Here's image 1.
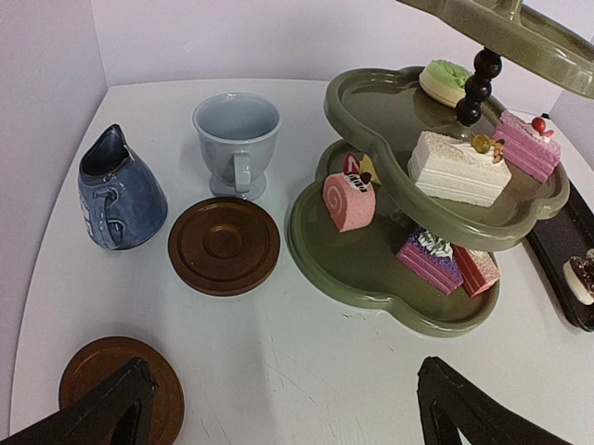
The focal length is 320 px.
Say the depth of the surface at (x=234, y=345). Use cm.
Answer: 24.9 centimetres
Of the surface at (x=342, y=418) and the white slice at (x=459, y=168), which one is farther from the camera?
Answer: the surface at (x=342, y=418)
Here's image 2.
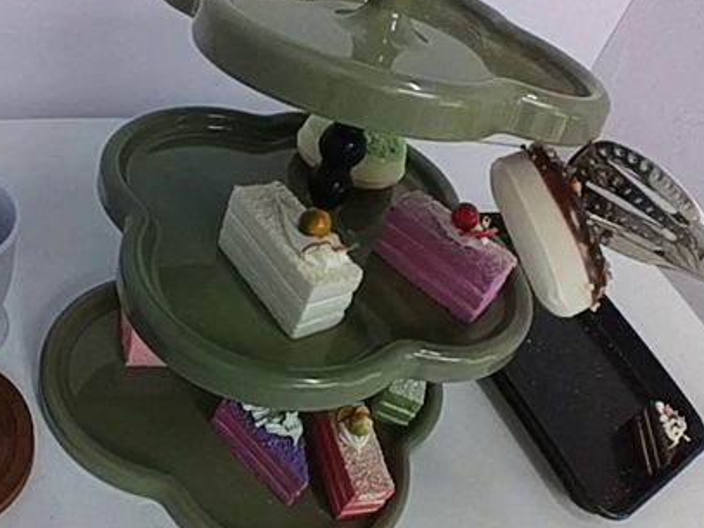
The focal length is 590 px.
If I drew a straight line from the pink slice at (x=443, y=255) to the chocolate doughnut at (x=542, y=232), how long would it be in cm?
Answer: 9.1 centimetres
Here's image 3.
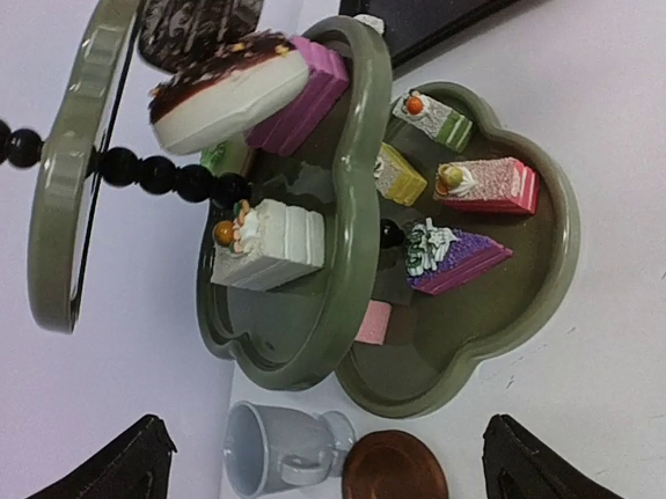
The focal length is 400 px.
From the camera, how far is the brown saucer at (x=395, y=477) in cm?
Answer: 26.7 centimetres
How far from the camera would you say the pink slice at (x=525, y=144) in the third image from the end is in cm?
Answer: 21.6 centimetres
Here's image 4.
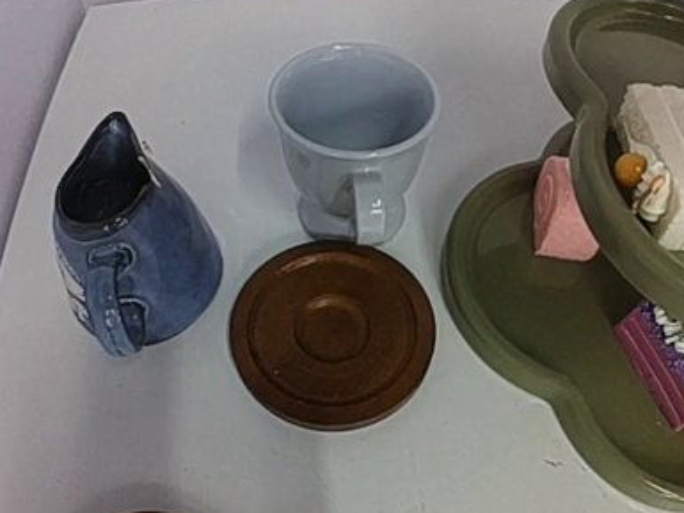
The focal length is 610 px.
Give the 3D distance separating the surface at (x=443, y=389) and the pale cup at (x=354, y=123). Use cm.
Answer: 15.7 centimetres
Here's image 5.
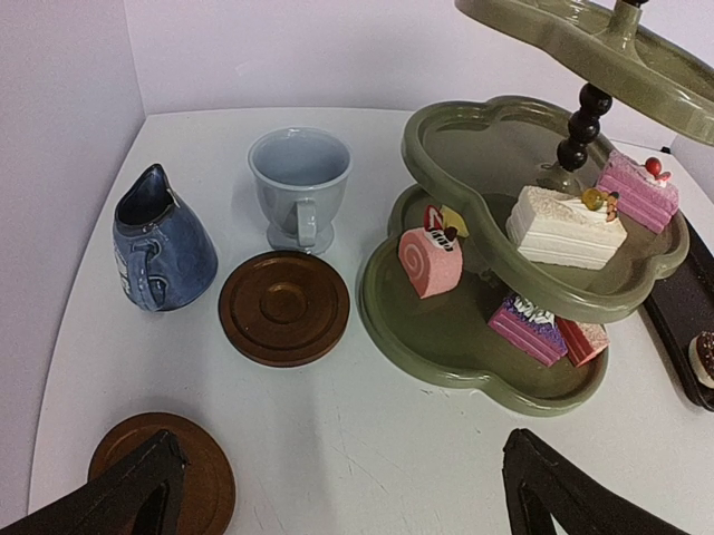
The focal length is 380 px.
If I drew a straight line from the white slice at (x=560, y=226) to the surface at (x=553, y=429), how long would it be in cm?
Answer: 18.9 centimetres
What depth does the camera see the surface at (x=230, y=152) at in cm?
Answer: 44.9 centimetres
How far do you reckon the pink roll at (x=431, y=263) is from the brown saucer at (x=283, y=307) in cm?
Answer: 12.7 centimetres
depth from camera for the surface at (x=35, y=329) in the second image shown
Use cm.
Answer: 34.6 centimetres
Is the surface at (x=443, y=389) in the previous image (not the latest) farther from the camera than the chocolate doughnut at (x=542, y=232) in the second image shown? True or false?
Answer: true
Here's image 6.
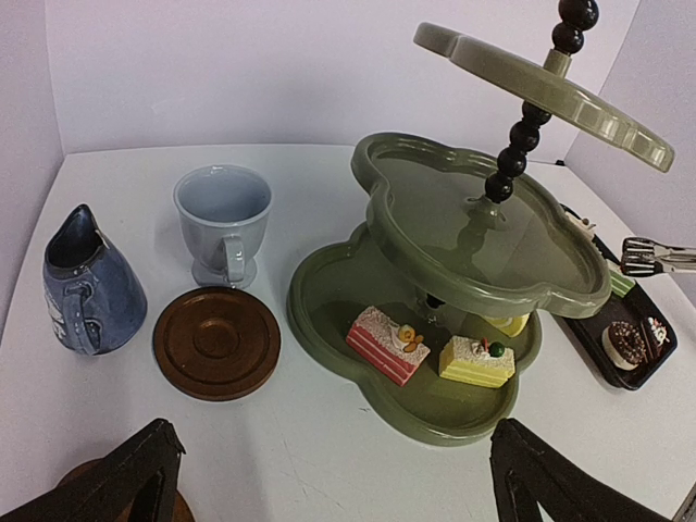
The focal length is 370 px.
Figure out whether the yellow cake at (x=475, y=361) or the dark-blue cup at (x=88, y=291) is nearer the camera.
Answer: the dark-blue cup
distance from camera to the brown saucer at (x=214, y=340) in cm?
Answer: 29.5 centimetres
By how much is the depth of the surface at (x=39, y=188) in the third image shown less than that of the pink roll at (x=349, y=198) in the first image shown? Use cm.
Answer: 19.7 centimetres
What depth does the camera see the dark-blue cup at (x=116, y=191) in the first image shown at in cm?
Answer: 24.7 centimetres
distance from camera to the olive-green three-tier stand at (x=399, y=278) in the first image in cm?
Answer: 30.0 centimetres
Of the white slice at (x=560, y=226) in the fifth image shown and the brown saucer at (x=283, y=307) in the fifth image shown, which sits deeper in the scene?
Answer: the brown saucer
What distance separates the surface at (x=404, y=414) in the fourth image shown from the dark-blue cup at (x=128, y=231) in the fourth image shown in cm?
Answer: 16.3 centimetres
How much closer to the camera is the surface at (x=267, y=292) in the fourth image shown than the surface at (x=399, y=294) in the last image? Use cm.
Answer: 5.5 centimetres
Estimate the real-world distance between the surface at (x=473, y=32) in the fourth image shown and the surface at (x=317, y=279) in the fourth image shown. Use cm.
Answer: 28.2 centimetres
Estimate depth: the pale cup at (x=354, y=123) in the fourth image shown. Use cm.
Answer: 34.1 centimetres
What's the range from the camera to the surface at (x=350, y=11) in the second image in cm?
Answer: 26.1 centimetres
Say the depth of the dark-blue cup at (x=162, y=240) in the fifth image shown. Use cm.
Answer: 26.0 centimetres
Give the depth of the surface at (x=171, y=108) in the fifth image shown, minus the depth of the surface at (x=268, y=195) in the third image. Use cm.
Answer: 28.1 centimetres
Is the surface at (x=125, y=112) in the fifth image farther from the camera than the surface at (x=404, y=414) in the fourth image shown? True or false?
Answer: true
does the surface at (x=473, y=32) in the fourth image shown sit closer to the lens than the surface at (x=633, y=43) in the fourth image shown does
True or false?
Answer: false
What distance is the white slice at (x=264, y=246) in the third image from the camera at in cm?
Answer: 16.4 centimetres
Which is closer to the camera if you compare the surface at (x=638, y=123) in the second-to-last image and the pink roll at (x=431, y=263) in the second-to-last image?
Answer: the pink roll at (x=431, y=263) in the second-to-last image
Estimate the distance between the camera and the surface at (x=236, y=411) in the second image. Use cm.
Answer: 32.7 centimetres
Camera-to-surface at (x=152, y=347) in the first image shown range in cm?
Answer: 23.7 centimetres
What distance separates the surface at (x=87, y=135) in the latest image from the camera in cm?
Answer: 45.5 centimetres
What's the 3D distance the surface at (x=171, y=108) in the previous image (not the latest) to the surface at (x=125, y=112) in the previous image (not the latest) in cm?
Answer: 9.3 centimetres
